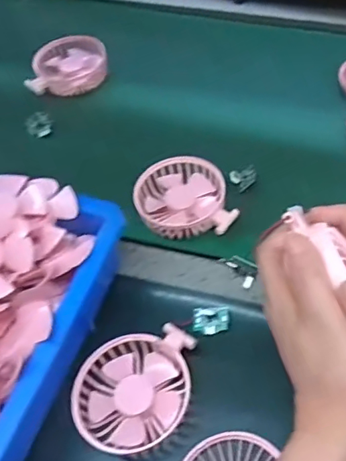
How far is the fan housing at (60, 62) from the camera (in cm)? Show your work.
Endpoints: (31, 66), (107, 66)
Physical span: about 9.7 cm
Apparent span = 107 - 31 = 76 px
Focal length: about 520 px
Distance = focal length * physical span / apparent span = 520 * 9.7 / 76 = 66.4 cm
